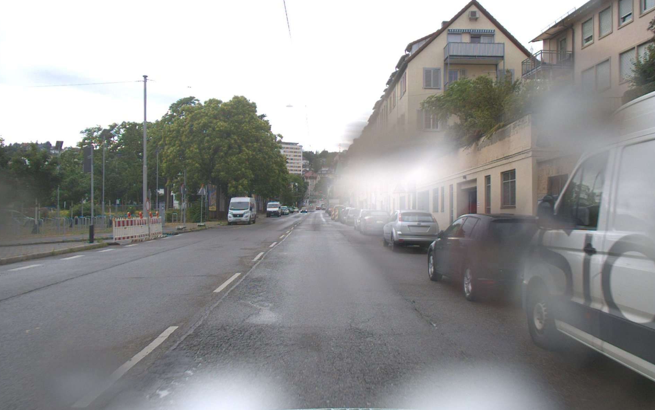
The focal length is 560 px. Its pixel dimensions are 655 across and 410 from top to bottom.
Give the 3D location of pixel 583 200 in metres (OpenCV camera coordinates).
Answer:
(2.77, -0.04, 6.01)

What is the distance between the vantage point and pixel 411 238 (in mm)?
20077

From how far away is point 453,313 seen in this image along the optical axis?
8092mm

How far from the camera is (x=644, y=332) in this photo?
4.45 m

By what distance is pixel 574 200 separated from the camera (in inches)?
236

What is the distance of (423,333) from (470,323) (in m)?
1.04

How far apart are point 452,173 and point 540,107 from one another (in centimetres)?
1154

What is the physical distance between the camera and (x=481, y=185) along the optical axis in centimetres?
2535

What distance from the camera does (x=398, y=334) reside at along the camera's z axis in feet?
22.6

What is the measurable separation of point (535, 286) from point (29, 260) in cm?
1525

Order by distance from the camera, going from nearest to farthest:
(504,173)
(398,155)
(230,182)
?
(504,173) < (398,155) < (230,182)

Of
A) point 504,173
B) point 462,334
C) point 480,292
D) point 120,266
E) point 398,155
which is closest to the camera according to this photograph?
point 462,334

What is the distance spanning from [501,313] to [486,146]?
57.0 feet

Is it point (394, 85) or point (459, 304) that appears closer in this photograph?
point (459, 304)

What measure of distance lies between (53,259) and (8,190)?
26.5 metres

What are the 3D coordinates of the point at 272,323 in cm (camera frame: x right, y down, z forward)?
(-73, 151, 748)

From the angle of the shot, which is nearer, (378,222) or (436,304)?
(436,304)

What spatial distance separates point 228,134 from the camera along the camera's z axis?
208ft

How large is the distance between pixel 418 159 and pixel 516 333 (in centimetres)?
3494

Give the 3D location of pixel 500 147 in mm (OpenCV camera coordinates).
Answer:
(7024, -2228, 22632)

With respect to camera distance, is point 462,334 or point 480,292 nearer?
point 462,334

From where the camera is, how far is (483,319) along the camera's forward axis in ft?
25.9

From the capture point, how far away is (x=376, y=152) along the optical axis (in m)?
72.2
